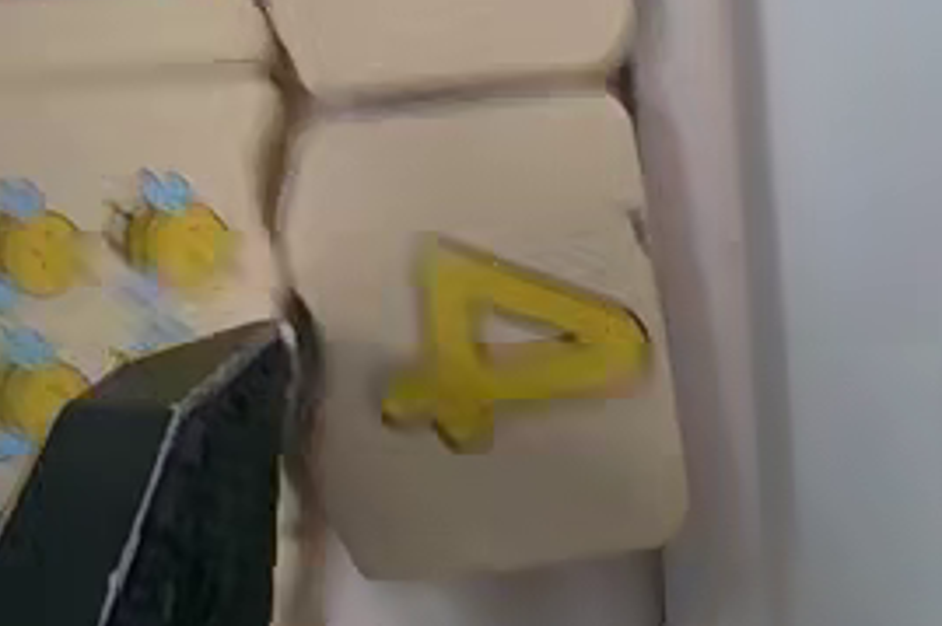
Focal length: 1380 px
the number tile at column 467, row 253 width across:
1.0 inches
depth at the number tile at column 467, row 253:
4.3 inches
